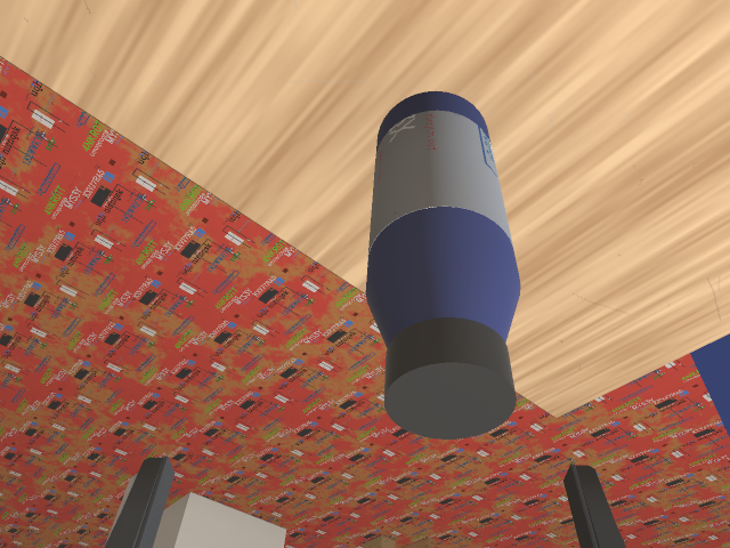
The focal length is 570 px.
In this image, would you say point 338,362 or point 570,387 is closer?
point 570,387

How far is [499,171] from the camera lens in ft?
0.730

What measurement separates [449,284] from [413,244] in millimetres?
15

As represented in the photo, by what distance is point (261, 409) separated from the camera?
73.69 inches

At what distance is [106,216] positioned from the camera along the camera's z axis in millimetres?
1360

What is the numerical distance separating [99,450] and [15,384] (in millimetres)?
418

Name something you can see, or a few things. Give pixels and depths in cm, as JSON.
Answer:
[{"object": "bottle", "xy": [441, 270], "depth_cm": 13.7}]

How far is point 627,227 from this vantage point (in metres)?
0.237

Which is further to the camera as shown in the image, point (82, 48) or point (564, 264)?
point (564, 264)

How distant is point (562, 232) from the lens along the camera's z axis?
0.790ft

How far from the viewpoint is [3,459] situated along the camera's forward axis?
2189 mm

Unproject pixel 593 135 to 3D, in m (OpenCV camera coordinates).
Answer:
(0.085, -0.051, 0.210)

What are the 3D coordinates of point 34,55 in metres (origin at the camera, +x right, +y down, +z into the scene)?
(-0.115, -0.077, 0.202)

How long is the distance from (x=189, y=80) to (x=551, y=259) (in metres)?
0.165

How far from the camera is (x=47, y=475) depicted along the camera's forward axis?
88.92 inches

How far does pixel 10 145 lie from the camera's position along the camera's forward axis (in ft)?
4.076

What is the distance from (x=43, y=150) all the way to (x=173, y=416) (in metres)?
1.011
